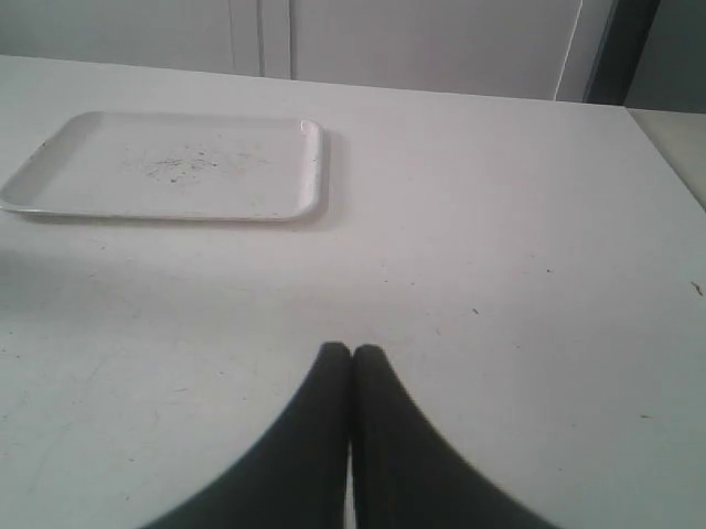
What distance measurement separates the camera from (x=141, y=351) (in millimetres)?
325

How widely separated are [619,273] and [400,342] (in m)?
0.184

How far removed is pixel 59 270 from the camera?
1.248ft

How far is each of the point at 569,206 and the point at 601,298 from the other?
12.0 cm

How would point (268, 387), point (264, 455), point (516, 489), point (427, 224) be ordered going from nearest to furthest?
point (264, 455) → point (516, 489) → point (268, 387) → point (427, 224)

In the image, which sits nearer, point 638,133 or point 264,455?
point 264,455

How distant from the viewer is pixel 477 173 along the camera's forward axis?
52.2 centimetres

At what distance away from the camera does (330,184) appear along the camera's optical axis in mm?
493

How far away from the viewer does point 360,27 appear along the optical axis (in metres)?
1.097

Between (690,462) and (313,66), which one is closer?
(690,462)

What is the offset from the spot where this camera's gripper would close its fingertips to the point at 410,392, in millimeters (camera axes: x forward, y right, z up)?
(189, 34, -54)

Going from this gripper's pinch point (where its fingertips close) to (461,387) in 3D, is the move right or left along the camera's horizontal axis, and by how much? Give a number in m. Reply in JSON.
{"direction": "right", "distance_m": 0.064}

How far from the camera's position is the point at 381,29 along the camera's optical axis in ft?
3.585

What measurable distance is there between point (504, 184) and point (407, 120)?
0.158 m

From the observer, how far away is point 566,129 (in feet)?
2.020

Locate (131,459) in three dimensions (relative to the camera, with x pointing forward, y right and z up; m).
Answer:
(0.270, -0.108, -0.107)

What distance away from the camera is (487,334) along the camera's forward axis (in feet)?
1.144

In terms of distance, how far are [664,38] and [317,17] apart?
2.088ft

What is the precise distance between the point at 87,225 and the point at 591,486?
0.382 m

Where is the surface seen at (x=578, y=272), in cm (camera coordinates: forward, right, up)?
(40.5, 16.8, -2.3)

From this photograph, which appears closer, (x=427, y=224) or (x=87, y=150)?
(x=427, y=224)

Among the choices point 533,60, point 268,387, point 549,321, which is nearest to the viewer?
point 268,387

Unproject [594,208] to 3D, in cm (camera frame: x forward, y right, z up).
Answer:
(47.8, 21.2, 2.9)

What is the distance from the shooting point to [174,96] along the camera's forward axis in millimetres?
644

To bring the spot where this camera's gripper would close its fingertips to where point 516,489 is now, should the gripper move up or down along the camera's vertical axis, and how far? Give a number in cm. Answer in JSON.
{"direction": "down", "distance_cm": 8.9}

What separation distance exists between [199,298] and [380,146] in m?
0.273

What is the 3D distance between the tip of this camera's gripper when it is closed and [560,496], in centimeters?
19.8
